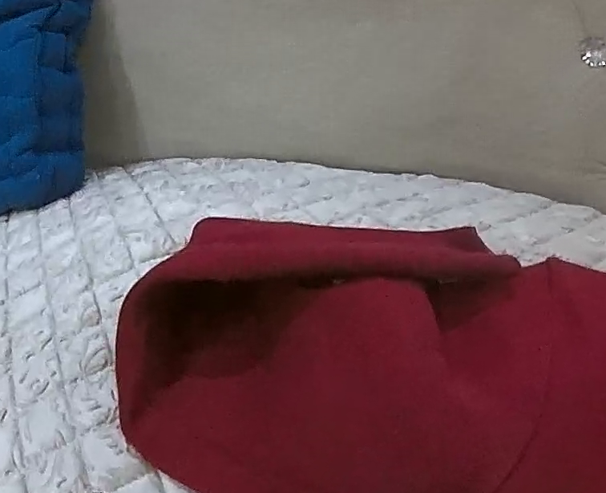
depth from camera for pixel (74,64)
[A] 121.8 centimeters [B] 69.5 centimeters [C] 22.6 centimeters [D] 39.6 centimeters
D
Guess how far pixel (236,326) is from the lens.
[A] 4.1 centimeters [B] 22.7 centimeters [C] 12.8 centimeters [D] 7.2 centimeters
B
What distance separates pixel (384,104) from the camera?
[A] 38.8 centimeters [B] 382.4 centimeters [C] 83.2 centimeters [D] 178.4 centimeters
A
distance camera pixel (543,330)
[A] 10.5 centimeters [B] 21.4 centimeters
B
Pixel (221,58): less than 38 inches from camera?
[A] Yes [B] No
A
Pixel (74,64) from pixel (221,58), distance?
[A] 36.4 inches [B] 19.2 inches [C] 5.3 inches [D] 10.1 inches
C
